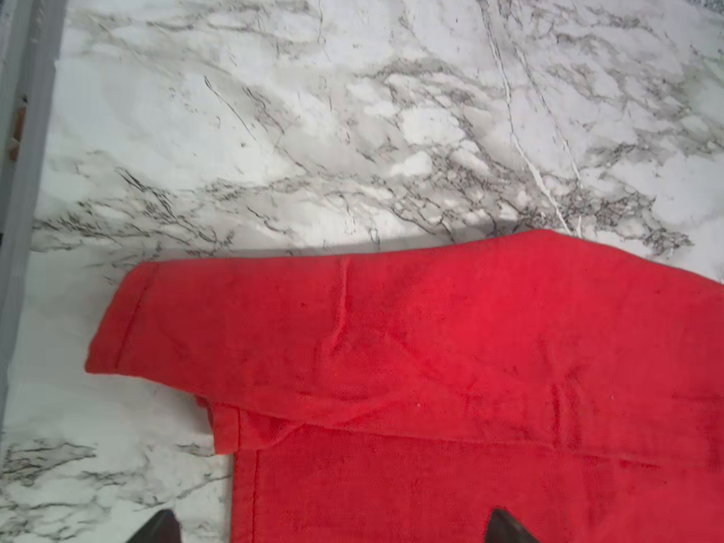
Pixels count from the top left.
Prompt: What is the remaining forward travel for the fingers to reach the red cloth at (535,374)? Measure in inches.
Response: 6.2 inches

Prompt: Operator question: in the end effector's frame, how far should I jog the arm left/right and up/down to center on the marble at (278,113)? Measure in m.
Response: left 0.034 meters / up 0.087 meters

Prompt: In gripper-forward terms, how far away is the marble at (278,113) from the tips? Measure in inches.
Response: 9.4 inches

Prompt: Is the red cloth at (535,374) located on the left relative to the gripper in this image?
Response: no

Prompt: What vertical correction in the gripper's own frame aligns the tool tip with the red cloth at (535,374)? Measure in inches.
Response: down 2.6 inches

